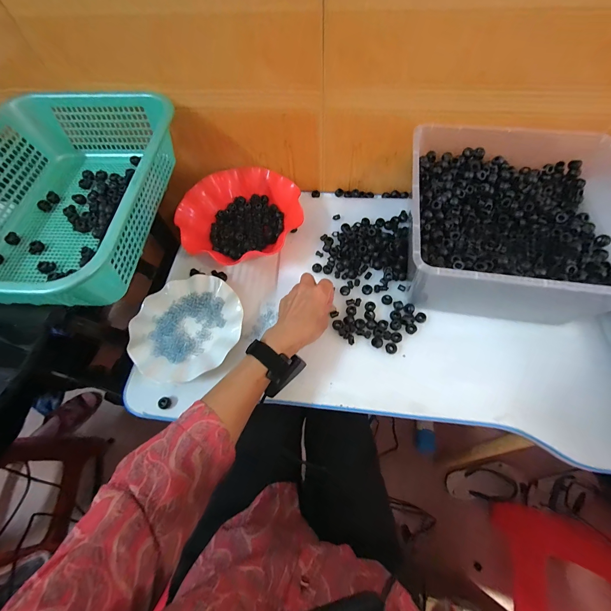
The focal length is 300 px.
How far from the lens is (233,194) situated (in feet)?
2.00

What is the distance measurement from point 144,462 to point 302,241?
1.375 ft

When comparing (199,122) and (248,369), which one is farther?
(199,122)

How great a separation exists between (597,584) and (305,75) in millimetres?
1405

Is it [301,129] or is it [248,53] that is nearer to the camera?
[248,53]

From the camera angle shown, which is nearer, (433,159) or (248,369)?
(248,369)

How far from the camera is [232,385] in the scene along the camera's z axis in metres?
0.35

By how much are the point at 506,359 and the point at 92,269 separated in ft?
1.87

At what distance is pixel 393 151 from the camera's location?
0.55 meters

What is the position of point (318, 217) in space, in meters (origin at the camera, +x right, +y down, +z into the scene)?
(0.026, -0.176, 0.591)

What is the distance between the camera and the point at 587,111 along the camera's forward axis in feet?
1.54

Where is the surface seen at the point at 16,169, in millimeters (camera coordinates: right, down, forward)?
(-495, -233, 506)

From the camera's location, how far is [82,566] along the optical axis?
22.0cm

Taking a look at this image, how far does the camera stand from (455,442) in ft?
3.01

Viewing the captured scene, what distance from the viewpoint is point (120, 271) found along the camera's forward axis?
393 mm

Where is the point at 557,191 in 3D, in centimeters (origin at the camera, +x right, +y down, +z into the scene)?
(42.1, -19.0, 49.4)

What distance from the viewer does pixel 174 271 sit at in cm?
56.5

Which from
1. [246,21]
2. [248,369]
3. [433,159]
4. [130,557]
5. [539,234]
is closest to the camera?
[130,557]

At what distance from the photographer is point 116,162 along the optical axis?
57.7 centimetres

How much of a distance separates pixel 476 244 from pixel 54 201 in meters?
0.70

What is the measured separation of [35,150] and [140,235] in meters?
0.31

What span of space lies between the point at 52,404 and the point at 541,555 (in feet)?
5.26

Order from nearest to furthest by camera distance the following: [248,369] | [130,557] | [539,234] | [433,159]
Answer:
[130,557] → [248,369] → [539,234] → [433,159]
